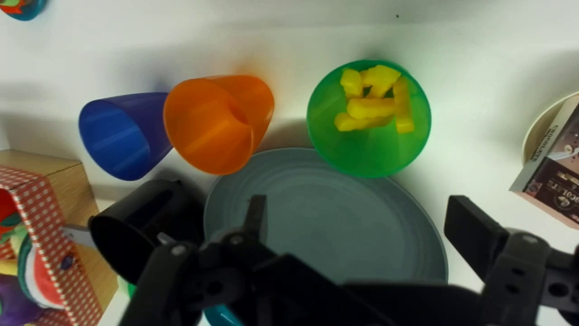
What's the length of the vector from the spot at 484,135 to the fries at 370,108?
107 mm
Say the depth of the bowl at 536,137.
247 mm
If I drew a straight line from the bowl at 536,137 to the checked box at 38,203, how long would it be?
505 mm
Looking at this photo, what's the depth of the checked box at 38,203?
391 mm
Is the distance from the camera to the fries at 370,108 smaller than the distance from the camera to the spot at 307,55? (yes/no)
yes
What's the distance from my viewpoint to the spot at 43,193?
397 mm
Give me the direct distance from the spot at 301,205 to the spot at 422,216.
128 mm
